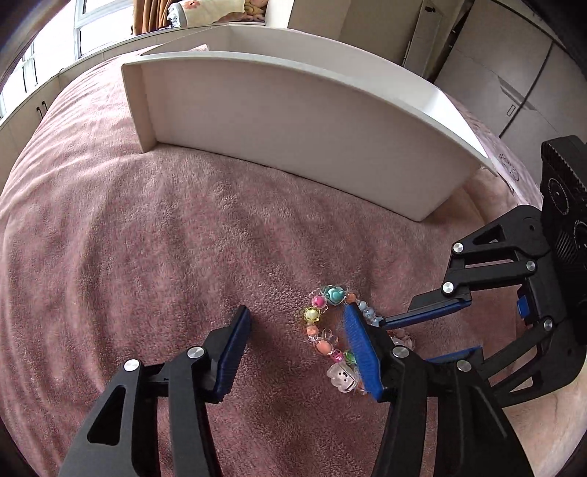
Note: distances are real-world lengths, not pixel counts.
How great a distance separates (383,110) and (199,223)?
0.136 meters

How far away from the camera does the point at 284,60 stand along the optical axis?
0.093 m

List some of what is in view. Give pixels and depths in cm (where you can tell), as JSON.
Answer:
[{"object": "beaded bracelet", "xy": [332, 330]}, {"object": "white tray", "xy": [293, 128], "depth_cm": 14.0}, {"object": "pink fleece blanket", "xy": [154, 239], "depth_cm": 12.5}]

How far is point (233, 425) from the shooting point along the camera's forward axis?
3.56 inches

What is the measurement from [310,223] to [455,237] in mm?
161

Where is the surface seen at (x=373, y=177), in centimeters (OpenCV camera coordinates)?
(6.1, -5.9, 16.2)

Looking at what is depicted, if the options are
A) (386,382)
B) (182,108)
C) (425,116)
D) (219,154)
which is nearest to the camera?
(386,382)

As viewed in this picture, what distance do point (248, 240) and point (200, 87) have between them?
0.117m

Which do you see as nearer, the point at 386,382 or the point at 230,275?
the point at 386,382

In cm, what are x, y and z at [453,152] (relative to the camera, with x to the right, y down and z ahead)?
(10.5, -6.7, 11.2)

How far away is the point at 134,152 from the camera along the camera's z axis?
6.20 inches

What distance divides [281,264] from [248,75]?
0.403 feet

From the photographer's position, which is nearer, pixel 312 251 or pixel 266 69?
pixel 266 69

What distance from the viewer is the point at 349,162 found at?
0.511 ft

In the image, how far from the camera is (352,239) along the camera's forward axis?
0.163 m

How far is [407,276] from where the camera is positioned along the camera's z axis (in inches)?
6.21

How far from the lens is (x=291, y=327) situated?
0.122 m

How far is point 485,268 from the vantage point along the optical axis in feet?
0.330
